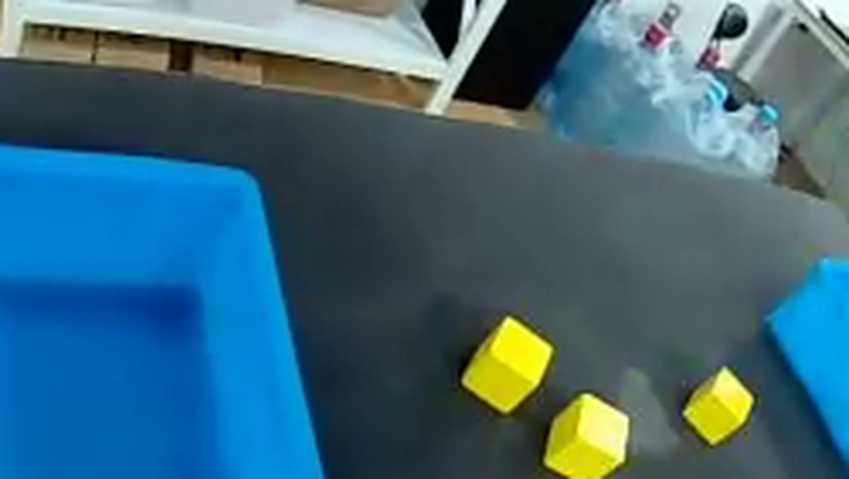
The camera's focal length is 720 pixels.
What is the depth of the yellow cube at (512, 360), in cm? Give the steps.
Actual size: about 4.1 cm
Edge pixels: (487, 399), (532, 331)
Apparent size = sqrt((532 - 487)^2 + (399 - 331)^2) = 82 px
Distance from the camera = focal length * actual size / apparent size = 720 * 4.1 / 82 = 36.0 cm
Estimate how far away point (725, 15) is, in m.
2.05
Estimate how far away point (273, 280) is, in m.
0.26
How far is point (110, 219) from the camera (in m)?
0.28
